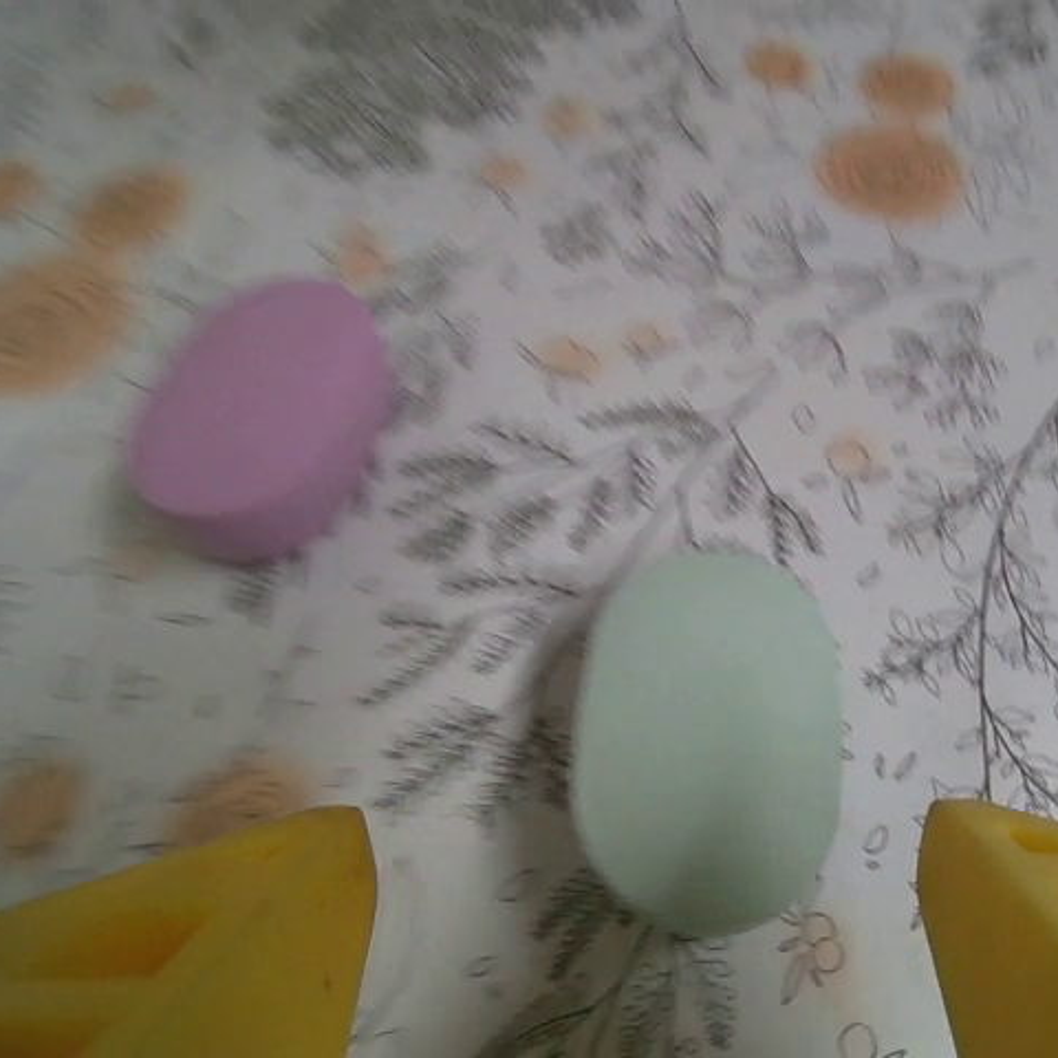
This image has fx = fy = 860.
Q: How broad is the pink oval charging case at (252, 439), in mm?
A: approx. 42 millimeters
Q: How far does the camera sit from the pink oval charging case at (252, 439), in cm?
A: approx. 15.7 centimeters
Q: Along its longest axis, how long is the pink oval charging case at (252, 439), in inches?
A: approx. 2.3 inches
